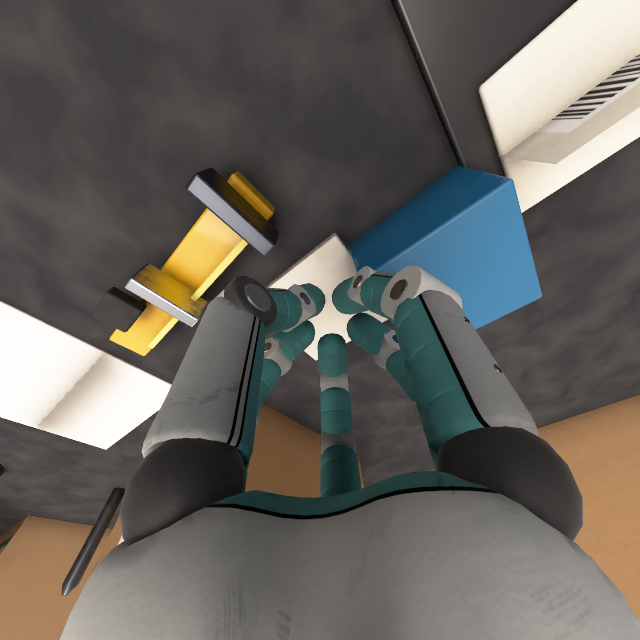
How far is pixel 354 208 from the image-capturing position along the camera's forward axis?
0.605ft

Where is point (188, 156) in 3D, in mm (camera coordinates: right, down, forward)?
(-86, -107, 161)

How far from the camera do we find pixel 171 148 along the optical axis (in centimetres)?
15.8

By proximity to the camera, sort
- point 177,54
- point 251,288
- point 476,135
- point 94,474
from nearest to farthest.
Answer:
point 251,288
point 177,54
point 476,135
point 94,474

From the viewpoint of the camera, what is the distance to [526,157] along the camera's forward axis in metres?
0.141

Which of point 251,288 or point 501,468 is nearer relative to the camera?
point 501,468

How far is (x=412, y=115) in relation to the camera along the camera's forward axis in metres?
0.152

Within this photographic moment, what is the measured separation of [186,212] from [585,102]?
0.832 feet

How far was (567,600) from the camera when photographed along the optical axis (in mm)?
23

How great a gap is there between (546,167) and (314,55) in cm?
16.2

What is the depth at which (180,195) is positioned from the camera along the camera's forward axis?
17.4cm

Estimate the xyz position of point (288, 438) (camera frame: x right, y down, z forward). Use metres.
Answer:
(-0.043, 0.160, 0.331)

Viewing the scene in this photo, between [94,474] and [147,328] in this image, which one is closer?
[147,328]

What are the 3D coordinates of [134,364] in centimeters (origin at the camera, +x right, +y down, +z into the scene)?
(-20.9, 5.0, 27.7)

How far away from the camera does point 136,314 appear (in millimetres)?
192

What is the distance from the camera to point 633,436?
0.335 m

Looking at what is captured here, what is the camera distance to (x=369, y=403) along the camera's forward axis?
34.2 cm

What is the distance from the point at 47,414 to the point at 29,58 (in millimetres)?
385

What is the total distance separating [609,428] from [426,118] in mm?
492

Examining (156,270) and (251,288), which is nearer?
(251,288)

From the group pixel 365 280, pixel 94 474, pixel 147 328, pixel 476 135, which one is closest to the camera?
pixel 365 280

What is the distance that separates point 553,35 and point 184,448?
0.235 metres

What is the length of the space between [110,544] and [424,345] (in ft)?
1.662
